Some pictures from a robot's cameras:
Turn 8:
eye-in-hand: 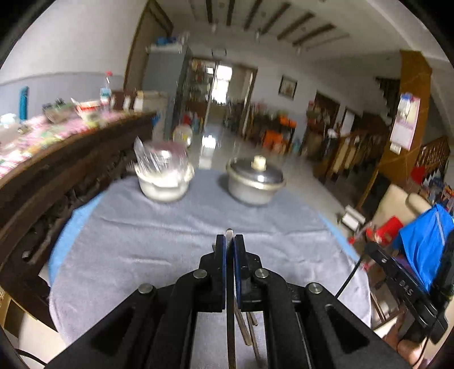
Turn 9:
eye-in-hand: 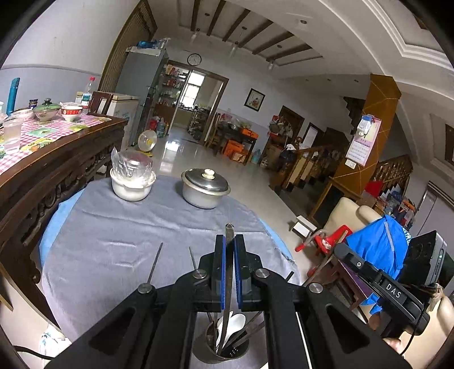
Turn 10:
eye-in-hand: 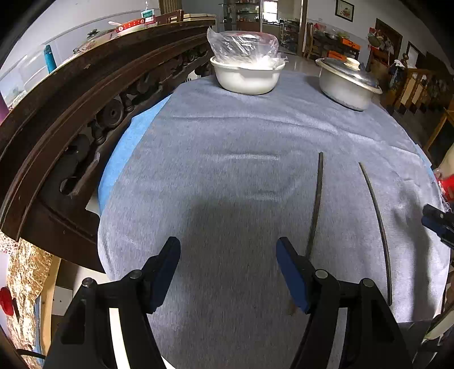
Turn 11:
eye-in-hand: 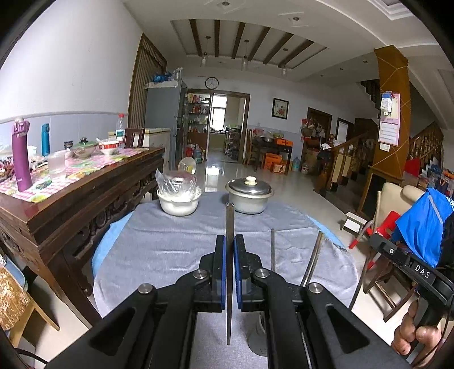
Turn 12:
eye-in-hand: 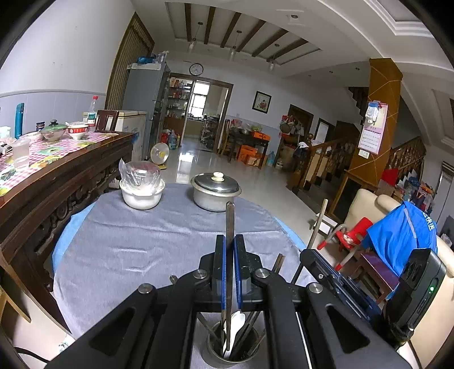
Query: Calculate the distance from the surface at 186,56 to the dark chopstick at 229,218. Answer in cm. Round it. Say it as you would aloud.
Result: Five hundred four centimetres
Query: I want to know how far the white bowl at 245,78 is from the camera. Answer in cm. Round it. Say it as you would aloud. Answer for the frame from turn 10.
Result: Thirty-two centimetres
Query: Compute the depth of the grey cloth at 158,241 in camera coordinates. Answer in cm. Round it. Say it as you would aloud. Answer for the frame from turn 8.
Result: Thirty-seven centimetres
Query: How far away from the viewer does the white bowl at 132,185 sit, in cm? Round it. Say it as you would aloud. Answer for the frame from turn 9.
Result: Fifty-two centimetres
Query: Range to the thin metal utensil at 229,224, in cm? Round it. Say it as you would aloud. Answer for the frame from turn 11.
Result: Thirteen centimetres
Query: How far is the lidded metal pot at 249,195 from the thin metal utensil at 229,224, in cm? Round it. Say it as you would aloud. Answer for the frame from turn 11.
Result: Fifty-eight centimetres
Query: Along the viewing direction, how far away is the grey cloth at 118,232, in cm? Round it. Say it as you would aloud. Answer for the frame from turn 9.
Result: Forty-two centimetres
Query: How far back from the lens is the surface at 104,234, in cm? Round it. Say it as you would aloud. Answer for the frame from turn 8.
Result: Thirty-three centimetres
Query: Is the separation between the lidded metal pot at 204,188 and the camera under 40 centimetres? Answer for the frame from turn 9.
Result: Nope
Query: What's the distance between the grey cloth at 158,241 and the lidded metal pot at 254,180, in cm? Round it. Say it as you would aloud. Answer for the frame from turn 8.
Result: Thirty-three centimetres
